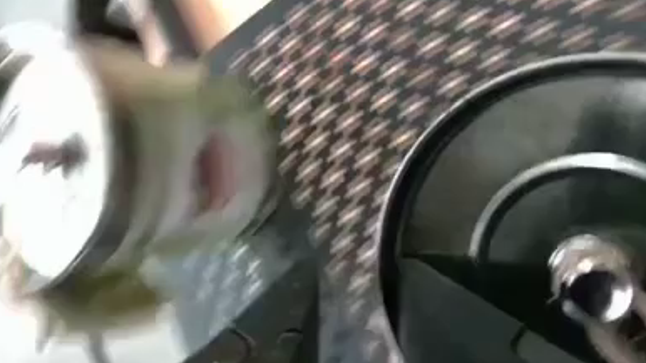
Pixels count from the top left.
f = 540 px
Which way should the end effector shift to line up with the silvery round tin holder at 584,224, left or right? Answer: right
